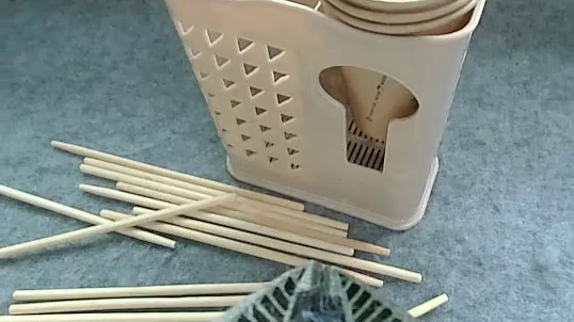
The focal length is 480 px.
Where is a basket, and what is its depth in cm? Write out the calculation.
Location: (264, 51)
Edges: (174, 23), (448, 110)
Size in the image = √((448 − 174)² + (110 − 23)²) = 287 px
Real size ≈ 13.6 cm
Distance from the camera = focal length × real size ÷ size in the image = 480 × 13.6 ÷ 287 = 22.7 cm
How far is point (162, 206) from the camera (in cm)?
32.1
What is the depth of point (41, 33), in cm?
41.6
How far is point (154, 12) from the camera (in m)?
0.431
